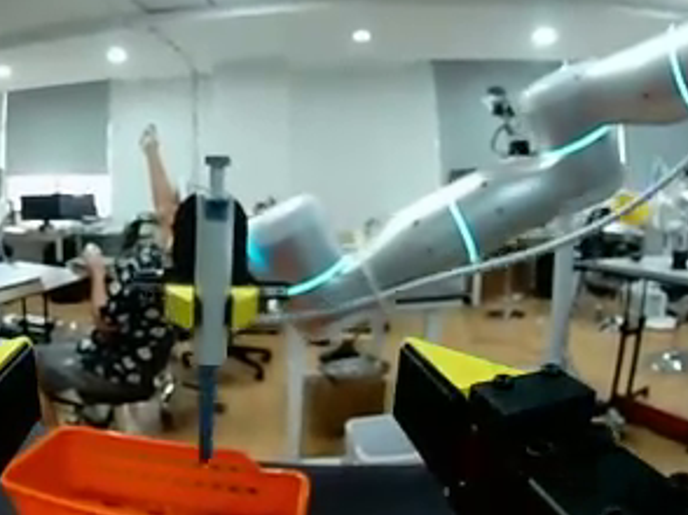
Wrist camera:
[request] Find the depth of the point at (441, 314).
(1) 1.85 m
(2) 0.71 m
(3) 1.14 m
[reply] (1) 1.85 m
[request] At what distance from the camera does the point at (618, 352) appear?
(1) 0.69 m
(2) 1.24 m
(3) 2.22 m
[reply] (3) 2.22 m
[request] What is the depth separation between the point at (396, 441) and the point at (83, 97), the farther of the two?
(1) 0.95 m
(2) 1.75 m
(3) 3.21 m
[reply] (3) 3.21 m
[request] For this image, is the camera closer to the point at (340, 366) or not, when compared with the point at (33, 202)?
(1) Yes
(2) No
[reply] (1) Yes
